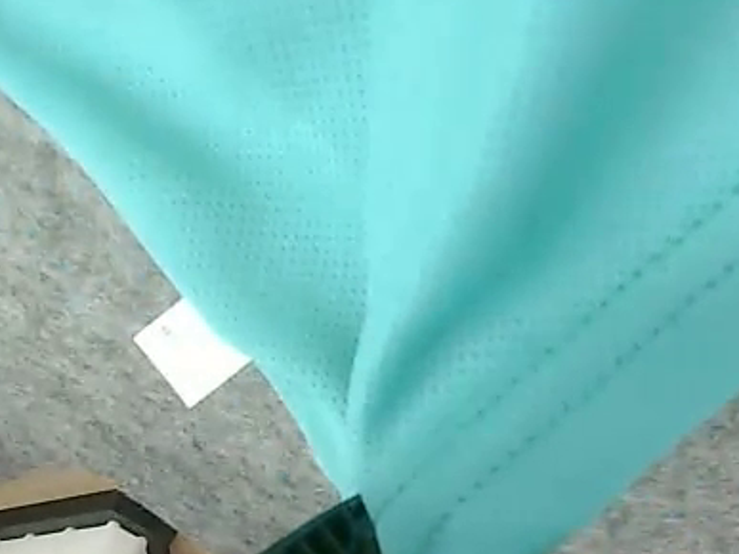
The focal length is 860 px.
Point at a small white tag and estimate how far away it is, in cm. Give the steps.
Location: (190, 354)
Endpoints: (162, 313), (220, 385)
Size in pixels = √((220 − 162)² + (385 − 313)²) = 92 px
Real size ≈ 1.8 cm
Depth = focal length × real size / size in pixels = 860 × 1.8 / 92 = 16.8 cm
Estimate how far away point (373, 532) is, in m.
0.122
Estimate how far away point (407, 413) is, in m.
0.123
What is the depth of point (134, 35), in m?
0.118
